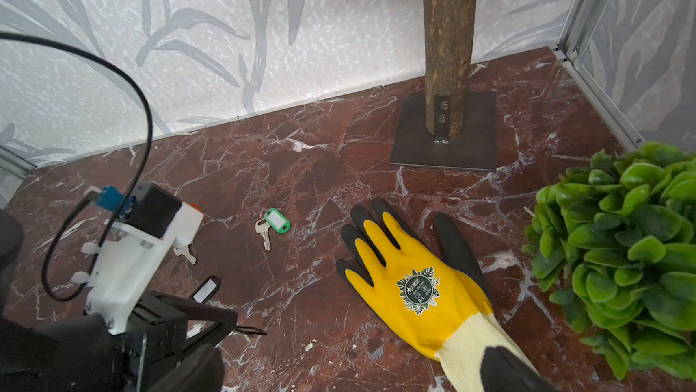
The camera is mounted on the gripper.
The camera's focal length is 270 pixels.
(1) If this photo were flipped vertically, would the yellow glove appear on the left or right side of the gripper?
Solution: Right
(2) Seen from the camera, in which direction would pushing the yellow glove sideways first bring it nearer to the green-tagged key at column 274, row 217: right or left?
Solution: Left
